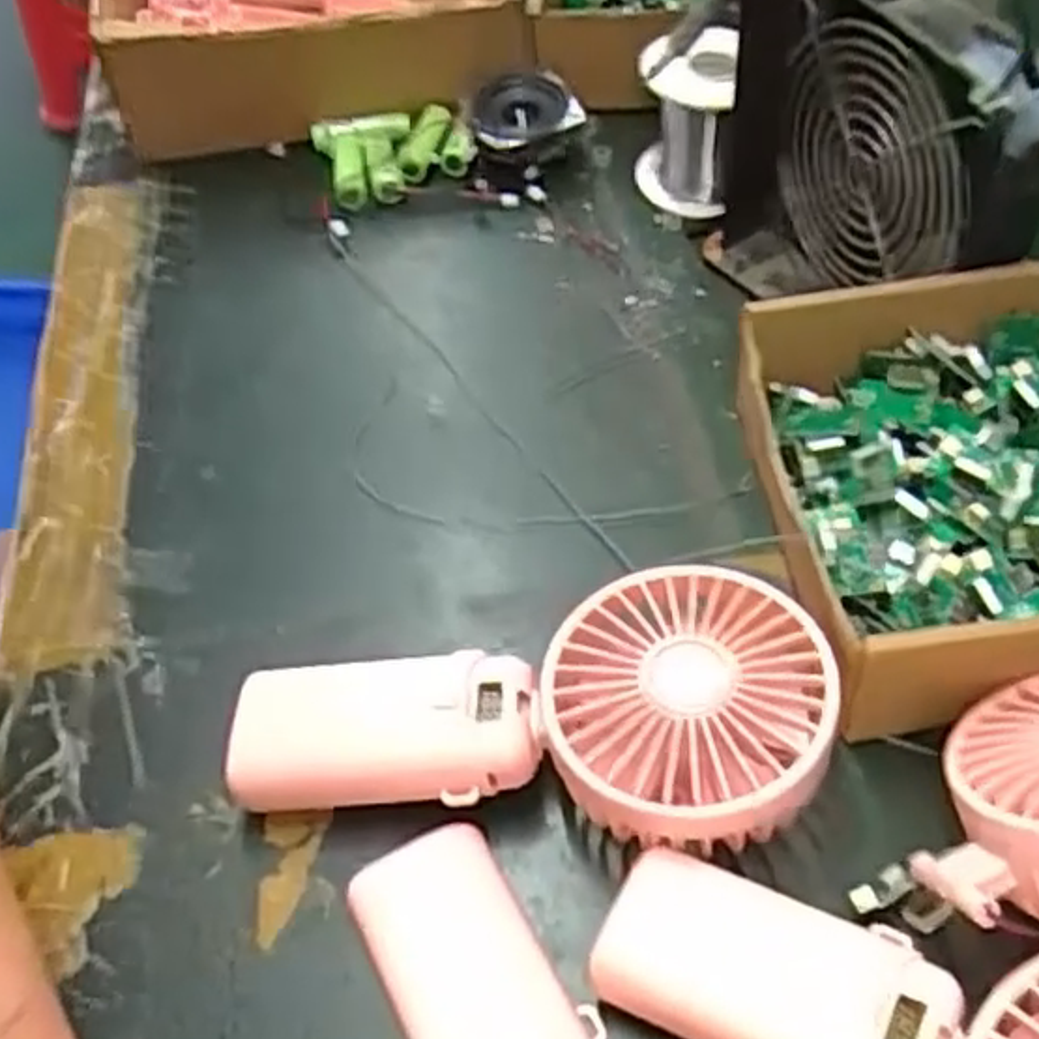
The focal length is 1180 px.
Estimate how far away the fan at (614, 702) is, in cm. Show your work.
Edges: (250, 675), (841, 726)
Real size ≈ 18.9 cm
Size in pixels = √((841 − 250)² + (726 − 675)²) = 593 px
Distance = focal length × real size ÷ size in pixels = 1180 × 18.9 ÷ 593 = 37.6 cm
